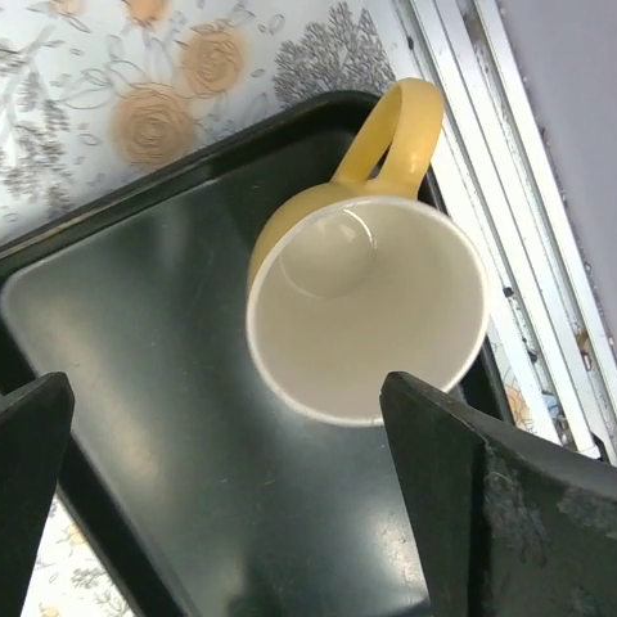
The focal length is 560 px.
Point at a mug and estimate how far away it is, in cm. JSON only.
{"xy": [365, 279], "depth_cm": 26.9}
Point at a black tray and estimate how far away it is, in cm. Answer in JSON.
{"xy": [233, 500], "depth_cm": 33.4}
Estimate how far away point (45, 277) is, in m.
0.289
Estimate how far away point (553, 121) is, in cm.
29.1
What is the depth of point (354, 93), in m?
0.238
